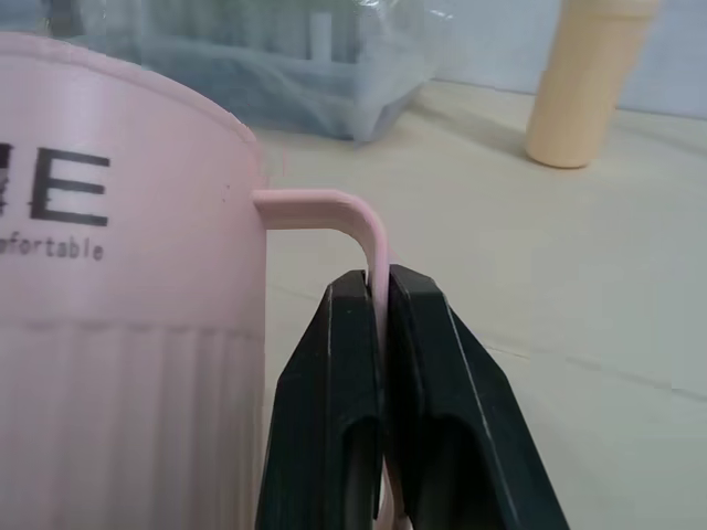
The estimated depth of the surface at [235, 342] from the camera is 0.081 m.
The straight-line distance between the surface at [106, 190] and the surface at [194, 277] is 0.020 m.
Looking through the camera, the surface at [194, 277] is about 0.075 m away.
